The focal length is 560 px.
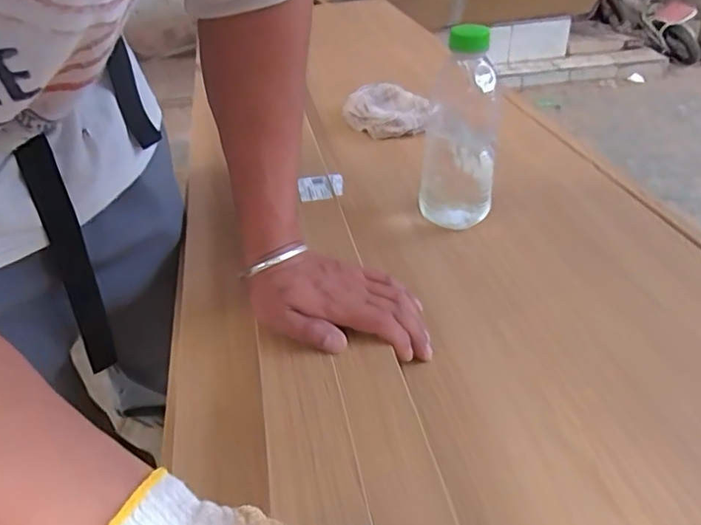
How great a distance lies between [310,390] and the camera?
432 millimetres

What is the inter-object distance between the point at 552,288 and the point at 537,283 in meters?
0.015

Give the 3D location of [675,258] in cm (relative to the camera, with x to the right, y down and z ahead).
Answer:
(34.5, -0.4, 61.5)

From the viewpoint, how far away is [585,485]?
402 millimetres

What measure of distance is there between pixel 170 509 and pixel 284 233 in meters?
0.293

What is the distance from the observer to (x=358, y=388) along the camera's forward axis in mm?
436

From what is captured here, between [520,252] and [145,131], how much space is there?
432mm

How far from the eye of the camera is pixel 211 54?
0.448 metres

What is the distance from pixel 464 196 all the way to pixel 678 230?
0.780ft

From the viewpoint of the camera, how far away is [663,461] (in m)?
0.415

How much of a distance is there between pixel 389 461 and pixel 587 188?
0.509 m

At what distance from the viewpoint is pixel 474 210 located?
65.9 cm

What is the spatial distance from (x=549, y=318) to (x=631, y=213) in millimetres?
238

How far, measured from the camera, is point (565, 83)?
2.687 m

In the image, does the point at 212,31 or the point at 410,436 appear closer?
the point at 410,436

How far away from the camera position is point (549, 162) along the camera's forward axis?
2.598 feet

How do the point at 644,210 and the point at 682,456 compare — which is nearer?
the point at 682,456

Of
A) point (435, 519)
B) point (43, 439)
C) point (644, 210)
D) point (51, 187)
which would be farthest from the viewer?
point (644, 210)

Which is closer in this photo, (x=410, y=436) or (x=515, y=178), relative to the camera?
(x=410, y=436)

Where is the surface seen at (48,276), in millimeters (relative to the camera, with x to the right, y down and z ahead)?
(-306, 14, 558)

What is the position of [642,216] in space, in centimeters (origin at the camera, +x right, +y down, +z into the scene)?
(34.4, -5.4, 68.0)

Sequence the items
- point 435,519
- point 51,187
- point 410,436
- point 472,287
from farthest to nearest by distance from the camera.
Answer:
point 472,287, point 51,187, point 410,436, point 435,519

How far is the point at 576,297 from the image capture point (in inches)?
22.56
